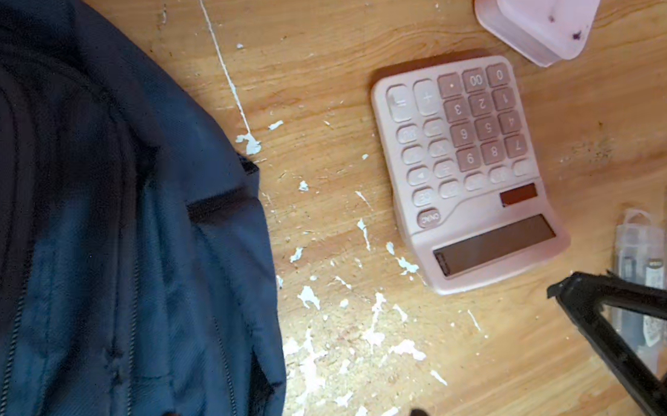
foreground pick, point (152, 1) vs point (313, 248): point (152, 1)
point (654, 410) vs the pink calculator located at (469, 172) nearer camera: point (654, 410)
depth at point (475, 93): 31.3 cm
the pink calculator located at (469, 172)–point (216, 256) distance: 19.5 cm
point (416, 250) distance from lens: 28.9 cm
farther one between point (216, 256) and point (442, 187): point (442, 187)
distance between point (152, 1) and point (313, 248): 18.0 cm
